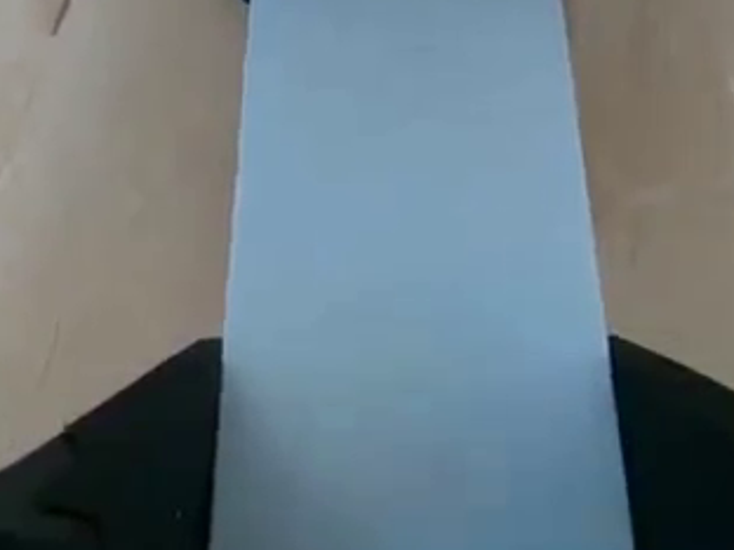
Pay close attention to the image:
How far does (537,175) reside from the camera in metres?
0.10

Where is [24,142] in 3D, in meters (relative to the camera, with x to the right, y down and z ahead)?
(-0.080, -0.031, 0.177)

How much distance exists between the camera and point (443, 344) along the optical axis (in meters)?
0.09

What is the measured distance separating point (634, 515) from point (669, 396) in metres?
0.02

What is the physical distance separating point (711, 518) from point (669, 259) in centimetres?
7.6

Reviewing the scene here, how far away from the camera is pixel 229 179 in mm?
165

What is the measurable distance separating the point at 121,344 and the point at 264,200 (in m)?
0.07

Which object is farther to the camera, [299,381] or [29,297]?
[29,297]

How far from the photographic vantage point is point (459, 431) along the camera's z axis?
0.09m

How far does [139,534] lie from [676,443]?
0.06 metres

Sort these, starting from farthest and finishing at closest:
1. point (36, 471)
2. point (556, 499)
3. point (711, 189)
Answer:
point (711, 189), point (556, 499), point (36, 471)

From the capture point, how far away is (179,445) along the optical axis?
8.0 centimetres

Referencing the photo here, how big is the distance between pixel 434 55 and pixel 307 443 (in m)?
0.06

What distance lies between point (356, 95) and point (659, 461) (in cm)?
6.0

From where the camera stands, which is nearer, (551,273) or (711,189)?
(551,273)

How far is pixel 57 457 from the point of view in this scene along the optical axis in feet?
0.23

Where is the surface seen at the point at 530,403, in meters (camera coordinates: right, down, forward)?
(0.019, 0.015, 0.090)

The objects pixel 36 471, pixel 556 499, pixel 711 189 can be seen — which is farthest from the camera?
pixel 711 189

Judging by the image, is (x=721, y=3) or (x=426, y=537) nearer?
(x=426, y=537)

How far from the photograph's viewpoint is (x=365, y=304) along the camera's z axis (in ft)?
0.31

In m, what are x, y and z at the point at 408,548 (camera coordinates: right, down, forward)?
(0.004, 0.030, 0.083)

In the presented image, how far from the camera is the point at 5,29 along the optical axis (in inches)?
7.56

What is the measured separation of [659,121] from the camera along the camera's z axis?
0.529 ft
